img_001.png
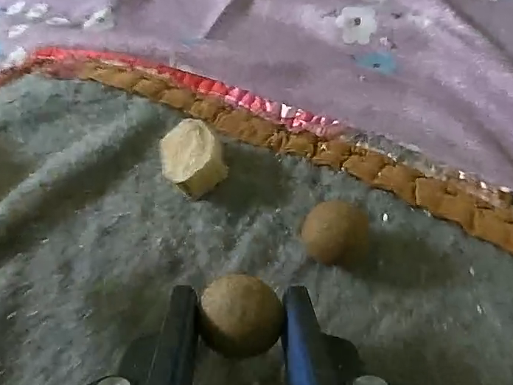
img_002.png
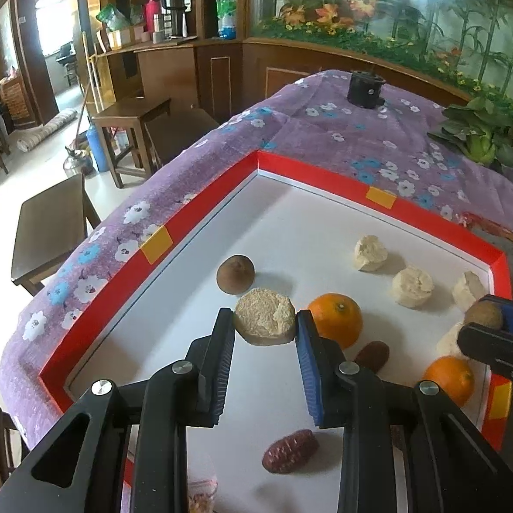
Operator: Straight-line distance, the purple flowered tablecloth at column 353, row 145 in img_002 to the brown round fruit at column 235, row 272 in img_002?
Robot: Approximately 256 mm.
